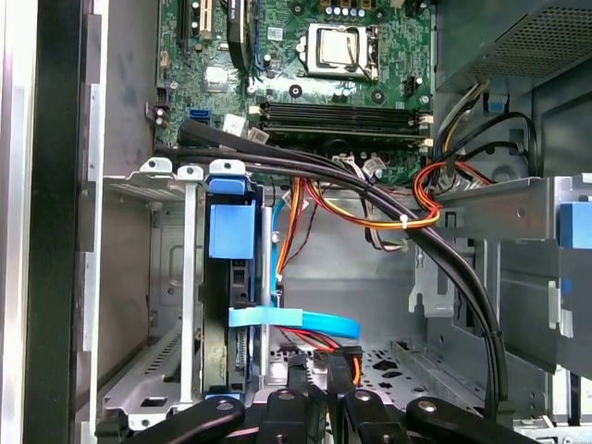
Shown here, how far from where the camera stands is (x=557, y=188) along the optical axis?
7.45 inches

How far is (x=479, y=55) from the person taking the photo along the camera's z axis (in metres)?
0.277

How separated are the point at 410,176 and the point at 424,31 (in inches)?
5.34

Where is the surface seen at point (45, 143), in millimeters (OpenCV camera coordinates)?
(-108, -36, 156)

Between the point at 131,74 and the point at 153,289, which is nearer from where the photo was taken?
the point at 131,74

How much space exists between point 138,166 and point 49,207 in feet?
0.417

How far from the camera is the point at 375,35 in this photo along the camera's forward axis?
0.328 m

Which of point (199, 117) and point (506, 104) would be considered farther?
point (506, 104)

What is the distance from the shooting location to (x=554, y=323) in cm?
18.1

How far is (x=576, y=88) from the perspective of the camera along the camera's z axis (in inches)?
11.91

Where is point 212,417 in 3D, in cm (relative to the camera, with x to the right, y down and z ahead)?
(-2.2, 5.0, 9.6)

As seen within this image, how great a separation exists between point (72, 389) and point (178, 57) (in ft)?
0.879

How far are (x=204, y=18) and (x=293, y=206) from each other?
7.17 inches

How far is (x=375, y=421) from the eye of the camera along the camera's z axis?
9.5cm

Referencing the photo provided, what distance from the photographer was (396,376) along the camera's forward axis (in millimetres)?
273

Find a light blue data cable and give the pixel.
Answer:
[296,321]

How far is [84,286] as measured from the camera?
16.2 cm

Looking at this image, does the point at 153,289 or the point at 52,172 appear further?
the point at 153,289

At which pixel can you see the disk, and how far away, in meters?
[238,344], 0.183 meters
